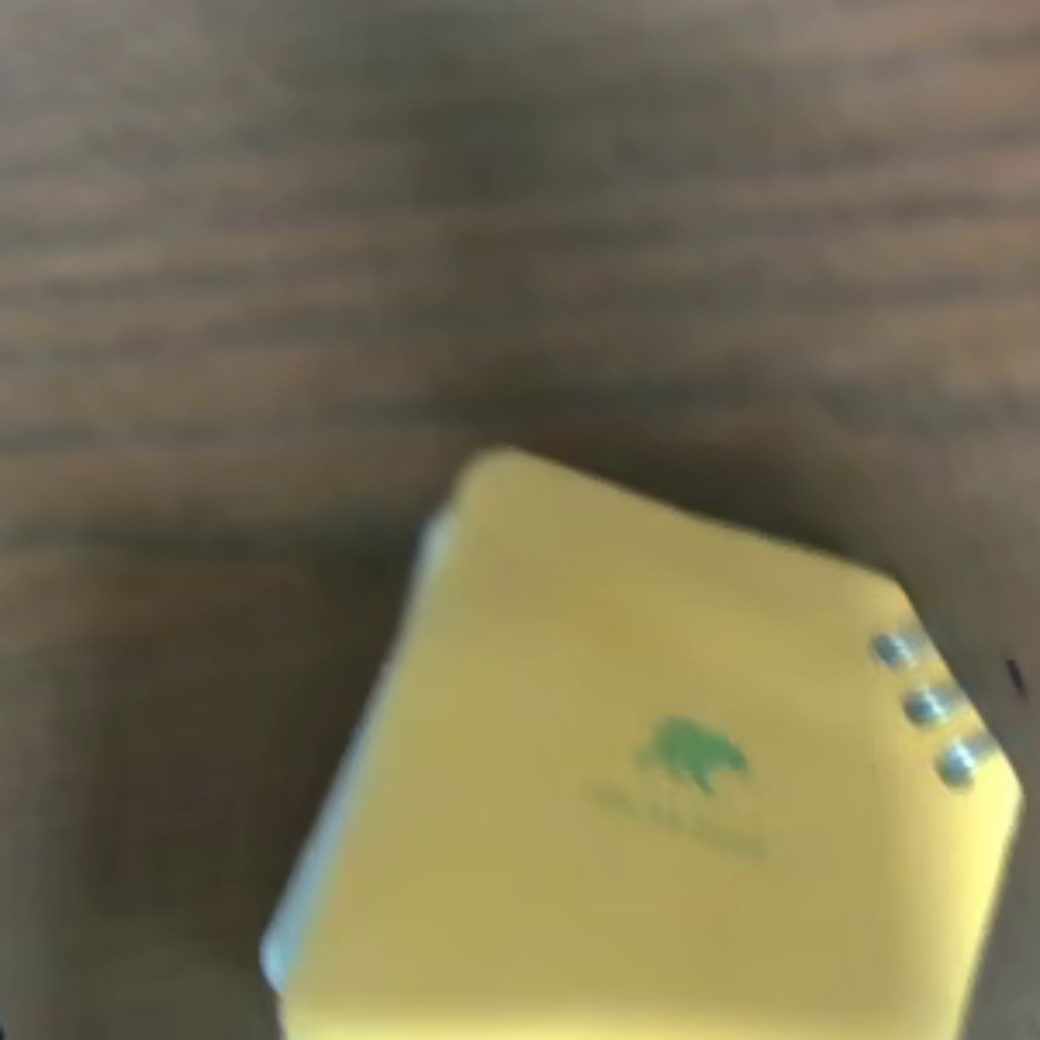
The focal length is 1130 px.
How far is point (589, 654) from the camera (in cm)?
14.0
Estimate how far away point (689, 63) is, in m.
0.18
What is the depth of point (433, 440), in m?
0.17
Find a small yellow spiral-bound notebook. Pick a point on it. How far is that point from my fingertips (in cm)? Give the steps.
Where the fingertips would meet: at (504, 1017), depth ≈ 9.5 cm
Small yellow spiral-bound notebook: at (627, 931), depth ≈ 12.8 cm
Ahead = object depth - fingertip depth = 12.8 - 9.5 = 3.3 cm
Right of the fingertips ≈ 1.4 cm
Down from the fingertips ≈ 0.2 cm
Straight-line distance = sqrt(ahead^2 + right^2 + down^2) = sqrt(3.3^2 + 1.4^2 + 0.2^2) = 3.6 cm
